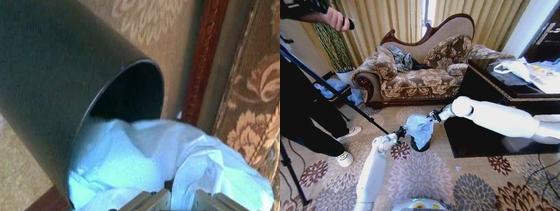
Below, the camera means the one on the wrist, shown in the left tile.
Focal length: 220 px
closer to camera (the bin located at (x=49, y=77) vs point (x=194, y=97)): bin located at (x=49, y=77)
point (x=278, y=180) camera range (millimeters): 1401
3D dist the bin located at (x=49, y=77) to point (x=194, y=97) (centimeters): 73.8
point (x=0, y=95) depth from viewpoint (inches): 14.8
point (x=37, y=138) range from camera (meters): 0.319
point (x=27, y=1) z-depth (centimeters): 38.1
